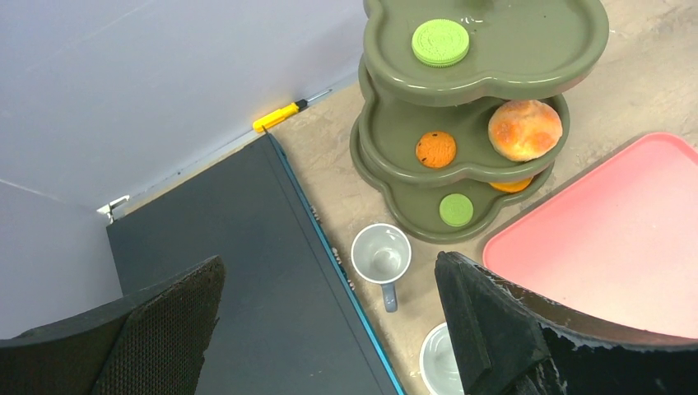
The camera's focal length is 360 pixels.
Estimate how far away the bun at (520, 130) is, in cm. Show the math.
Actual size ≈ 6.7 cm
Edge pixels: (488, 130), (561, 130)
Size in the image = 561 - 488 = 73 px
Depth = focal length * actual size / size in the image = 360 * 6.7 / 73 = 33.0 cm
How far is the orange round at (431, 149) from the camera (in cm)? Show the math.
Actual size ≈ 4.1 cm
Edge pixels: (416, 149), (456, 149)
Size in the image = 456 - 416 = 40 px
Depth = focal length * actual size / size in the image = 360 * 4.1 / 40 = 36.9 cm
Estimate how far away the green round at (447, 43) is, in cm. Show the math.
Actual size ≈ 4.3 cm
Edge pixels: (411, 43), (468, 43)
Size in the image = 468 - 411 = 57 px
Depth = focal length * actual size / size in the image = 360 * 4.3 / 57 = 27.2 cm
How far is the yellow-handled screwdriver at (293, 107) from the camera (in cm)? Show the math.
Actual size ≈ 13.6 cm
Edge pixels: (254, 129), (325, 90)
Size in the image = sqrt((325 - 254)^2 + (129 - 90)^2) = 81 px
Depth = focal length * actual size / size in the image = 360 * 13.6 / 81 = 60.4 cm
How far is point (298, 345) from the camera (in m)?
0.43
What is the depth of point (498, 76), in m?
0.26
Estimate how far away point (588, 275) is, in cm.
43.4
